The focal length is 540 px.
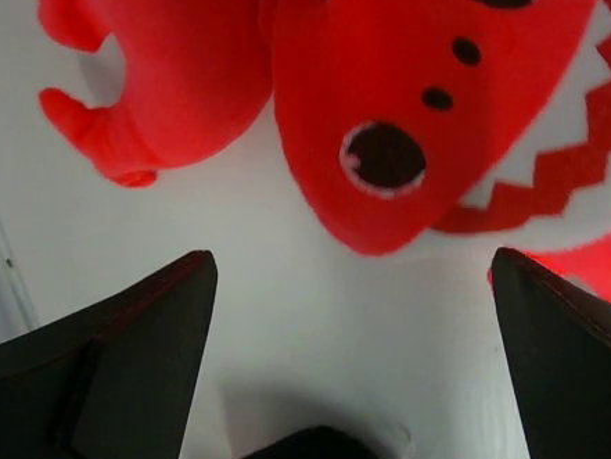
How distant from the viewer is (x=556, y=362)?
0.10 metres

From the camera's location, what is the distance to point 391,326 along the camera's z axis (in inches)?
11.01

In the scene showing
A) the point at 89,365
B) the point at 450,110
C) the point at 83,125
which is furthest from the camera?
the point at 83,125

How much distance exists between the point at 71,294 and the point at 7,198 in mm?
65

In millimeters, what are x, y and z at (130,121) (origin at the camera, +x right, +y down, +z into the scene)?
(-70, -44, 223)

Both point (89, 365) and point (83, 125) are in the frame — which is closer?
point (89, 365)

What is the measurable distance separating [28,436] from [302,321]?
0.23 meters

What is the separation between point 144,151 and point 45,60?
8.3 centimetres

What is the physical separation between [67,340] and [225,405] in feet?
0.87

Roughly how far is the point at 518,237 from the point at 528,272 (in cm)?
4.6

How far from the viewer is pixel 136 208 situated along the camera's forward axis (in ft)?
0.95

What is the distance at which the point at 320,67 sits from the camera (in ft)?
0.46

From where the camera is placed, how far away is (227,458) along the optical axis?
0.36 meters

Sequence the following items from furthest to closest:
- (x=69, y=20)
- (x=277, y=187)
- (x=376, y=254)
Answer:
(x=277, y=187) > (x=69, y=20) > (x=376, y=254)

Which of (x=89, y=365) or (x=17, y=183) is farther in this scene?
(x=17, y=183)

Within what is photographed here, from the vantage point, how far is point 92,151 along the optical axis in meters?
0.24

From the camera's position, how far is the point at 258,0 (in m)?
0.17

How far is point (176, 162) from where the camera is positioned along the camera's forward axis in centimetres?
23.3

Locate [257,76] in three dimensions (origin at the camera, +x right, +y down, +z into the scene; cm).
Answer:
(-1.8, -5.6, 19.8)

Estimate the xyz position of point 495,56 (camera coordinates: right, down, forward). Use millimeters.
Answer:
(46, -42, 124)

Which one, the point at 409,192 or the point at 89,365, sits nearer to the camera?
the point at 89,365

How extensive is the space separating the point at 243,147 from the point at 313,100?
116 millimetres

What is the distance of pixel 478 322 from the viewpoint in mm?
265
